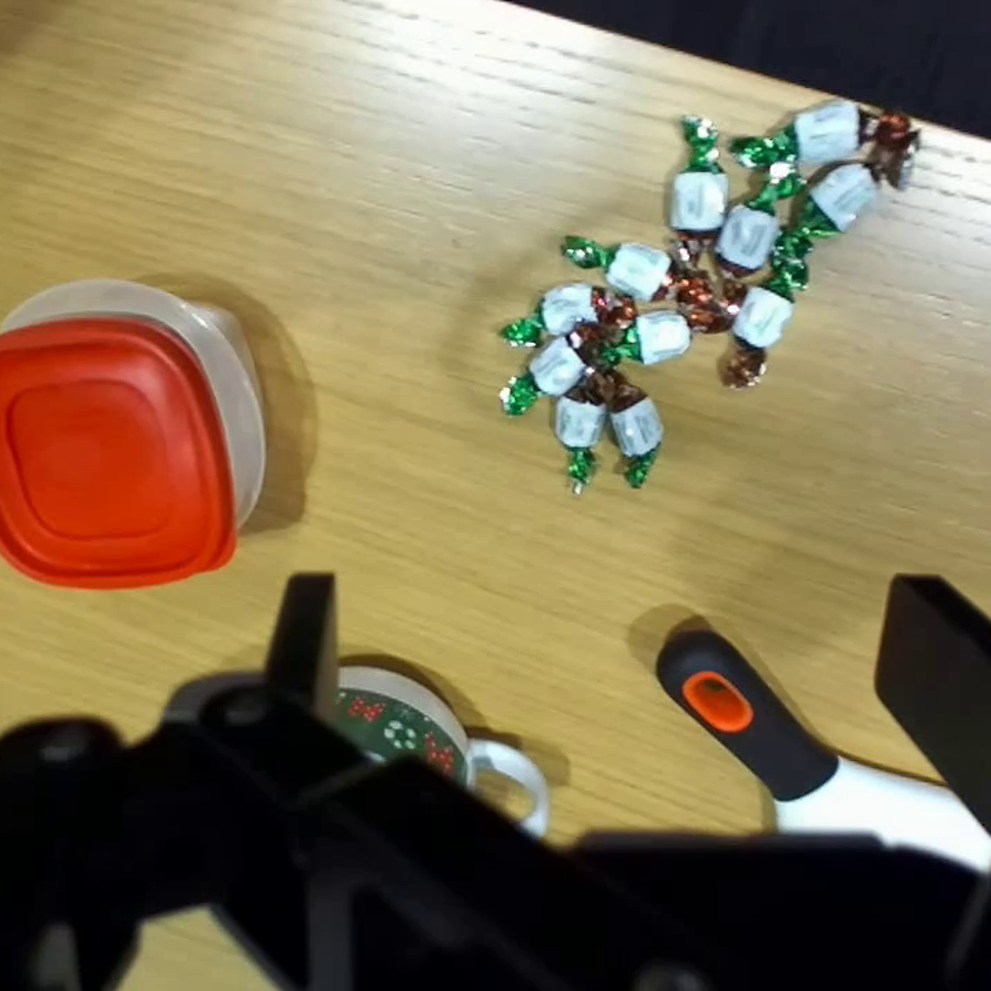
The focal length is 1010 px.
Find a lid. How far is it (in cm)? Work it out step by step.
Pixel: (97, 446)
Opposite edges: (64, 319), (121, 587)
Size in the image = √((121 − 64)² + (587 − 319)²) = 274 px
Physical size ≈ 11.5 cm
Distance = focal length × physical size / size in the image = 1010 × 11.5 / 274 = 42.4 cm
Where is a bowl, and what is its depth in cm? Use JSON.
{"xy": [236, 391], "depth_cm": 40.7}
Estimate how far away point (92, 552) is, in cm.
43.3
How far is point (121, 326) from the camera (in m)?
0.386
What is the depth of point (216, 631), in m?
0.539
